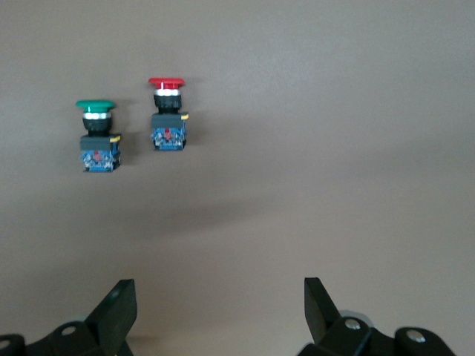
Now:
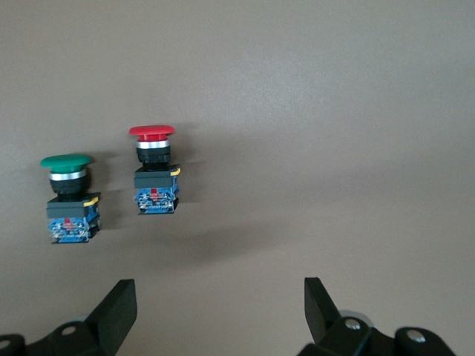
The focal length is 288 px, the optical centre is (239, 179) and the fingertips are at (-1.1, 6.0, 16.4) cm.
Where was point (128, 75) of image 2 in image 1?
[147, 34]
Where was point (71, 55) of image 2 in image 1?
[99, 14]
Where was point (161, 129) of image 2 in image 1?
[175, 79]
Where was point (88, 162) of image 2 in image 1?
[113, 106]
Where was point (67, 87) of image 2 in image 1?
[95, 42]
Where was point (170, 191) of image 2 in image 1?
[180, 132]
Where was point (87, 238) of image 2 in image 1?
[111, 168]
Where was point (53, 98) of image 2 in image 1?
[83, 51]
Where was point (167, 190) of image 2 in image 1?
[178, 130]
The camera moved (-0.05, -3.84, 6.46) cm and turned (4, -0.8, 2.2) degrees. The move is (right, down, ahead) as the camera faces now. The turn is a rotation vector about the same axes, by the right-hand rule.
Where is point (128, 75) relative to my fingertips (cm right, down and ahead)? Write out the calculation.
Same point in image 1: (147, 34)
Lens distortion: small
Corrected for the turn = (147, 34) rotated by (-4, 0.8, -2.2) degrees = (149, 62)
Disparity in x = 149 - 128 = 21 px
Pixels from centre = 149 - 239 = -90 px
Depth = (focal length * move right - pixels from centre * move ahead) / disparity = (288 * (-0.05) - (-90) * 6.46) / 21 = (-14.4 - (-581.4)) / 21 = 567 / 21 = 27.0 cm
Right of the camera = (x - centre x) * depth / focal length = (128 - 239) * 27.0 / 288 = -10.4 cm
Down from the camera = (y - centre y) * depth / focal length = (75 - 179) * 27.0 / 288 = -9.8 cm
From the fingertips = (right, down, depth) - fingertips = (-10.4, -9.8, 27.0) - (-1.1, 6.0, 16.4) = (-9.3, -15.8, 10.6) cm
Between the fingers? no
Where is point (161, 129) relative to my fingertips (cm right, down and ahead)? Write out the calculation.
Same point in image 1: (175, 79)
Lens distortion: small
Corrected for the turn = (175, 79) rotated by (-4, 0.8, -2.2) degrees = (177, 104)
Disparity in y = 104 - 129 = -25 px
Pixels from centre = 104 - 179 = -75 px
Depth = (focal length * move down - pixels from centre * move ahead) / disparity = (288 * (-3.84) - (-75) * 6.46) / (-25) = (-1105.92 - (-484.5)) / (-25) = -621.42 / (-25) = 24.9 cm
Right of the camera = (x - centre x) * depth / focal length = (161 - 239) * 24.9 / 288 = -6.7 cm
Down from the camera = (y - centre y) * depth / focal length = (129 - 179) * 24.9 / 288 = -4.3 cm
From the fingertips = (right, down, depth) - fingertips = (-6.7, -4.3, 24.9) - (-1.1, 6.0, 16.4) = (-5.6, -10.3, 8.5) cm
Between the fingers? no
